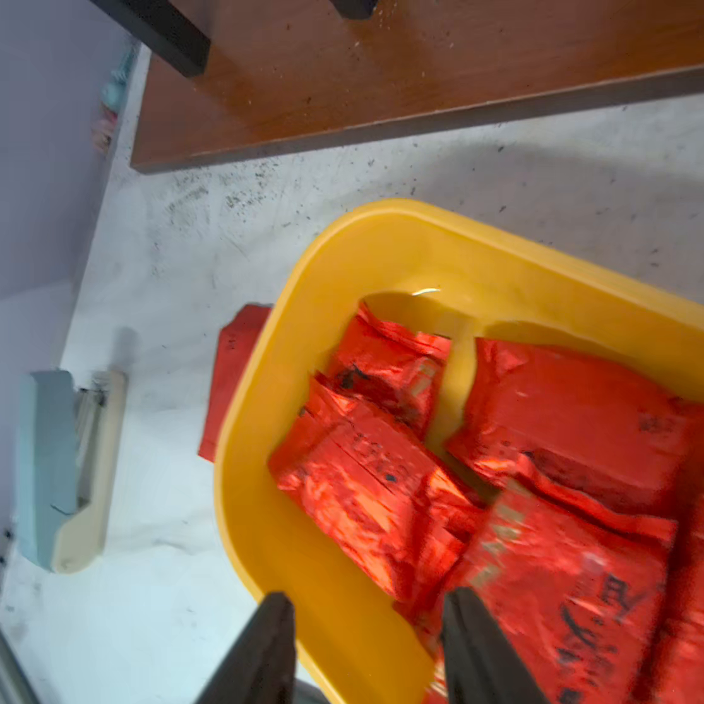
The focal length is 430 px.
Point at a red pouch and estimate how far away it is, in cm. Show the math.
Position in the image: (610, 435)
Edges: (582, 490), (617, 364)
Size in the image = sqrt((617 - 582)**2 + (490 - 364)**2) = 131 px
Real size ~ 4.6 cm
Distance = focal length * real size / size in the image = 430 * 4.6 / 131 = 15.1 cm
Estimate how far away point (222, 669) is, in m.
0.07
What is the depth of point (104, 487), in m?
0.36
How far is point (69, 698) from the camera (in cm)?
35.7
